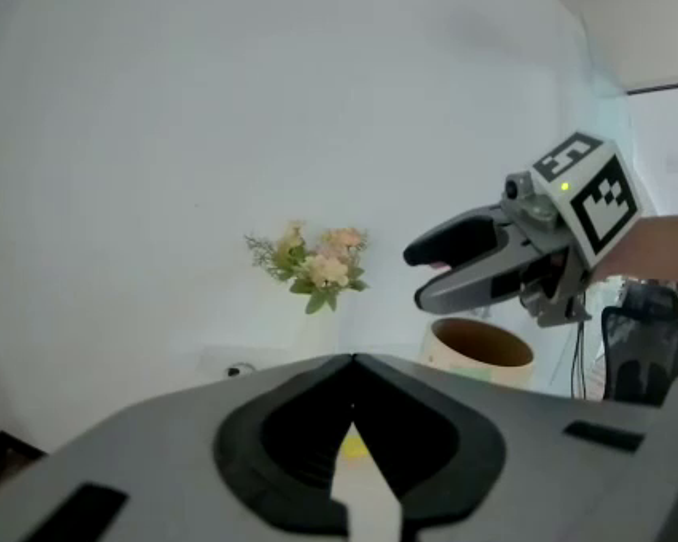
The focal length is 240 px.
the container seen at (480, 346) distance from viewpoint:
41.7 centimetres
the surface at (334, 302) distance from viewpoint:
37.9 centimetres
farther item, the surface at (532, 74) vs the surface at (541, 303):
the surface at (532, 74)
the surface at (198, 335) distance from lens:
51.1 centimetres
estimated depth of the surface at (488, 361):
40.3 centimetres
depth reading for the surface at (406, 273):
60.4 centimetres
